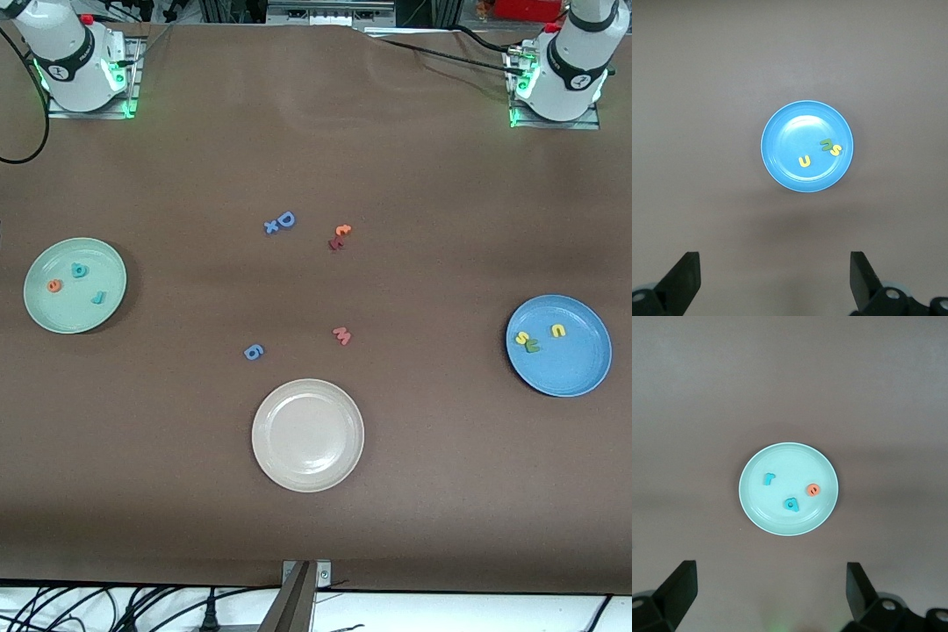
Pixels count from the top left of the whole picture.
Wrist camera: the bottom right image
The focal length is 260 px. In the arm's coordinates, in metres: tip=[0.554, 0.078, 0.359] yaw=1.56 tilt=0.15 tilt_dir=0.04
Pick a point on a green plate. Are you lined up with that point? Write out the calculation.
Green plate: pixel (775, 460)
Going straight down, the gripper lands at: (781, 457)
Gap right in the picture ≈ -0.013 m
Gap up in the picture ≈ -0.007 m
Picture right, in the arm's axes = (cos(yaw), sin(yaw)) = (cos(1.56), sin(1.56)) = (0.011, 1.000)
Picture up, in the arm's axes = (-sin(yaw), cos(yaw)) = (-1.000, 0.011)
Move = gap right × picture right + gap up × picture up = -0.013 × (0.011, 1.000) + (-0.007) × (-1.000, 0.011) = (0.007, -0.013) m
New position = tip + move = (0.554, 0.078) + (0.007, -0.013) = (0.561, 0.065) m
Length of the move = √(0.007² + (-0.013)²) = 0.015 m
Lined up (within 0.02 m)? 0.015 < 0.02, so yes
